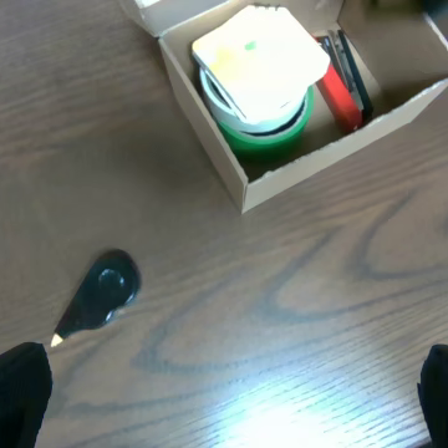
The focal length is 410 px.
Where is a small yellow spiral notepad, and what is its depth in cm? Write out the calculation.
Position in the image: (263, 60)
Endpoints: (219, 90), (300, 26)
Span in the image = √((300 - 219)² + (90 - 26)²) = 103 px
Actual span ≈ 8.1 cm
Distance from the camera = focal length × actual span / span in the image = 410 × 8.1 / 103 = 32.2 cm
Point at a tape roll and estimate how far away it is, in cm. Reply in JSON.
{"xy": [224, 116], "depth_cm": 31.4}
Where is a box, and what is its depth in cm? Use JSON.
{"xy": [410, 64], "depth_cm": 34.7}
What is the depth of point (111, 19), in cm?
42.0
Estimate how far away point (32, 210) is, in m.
0.381
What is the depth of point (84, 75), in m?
0.408
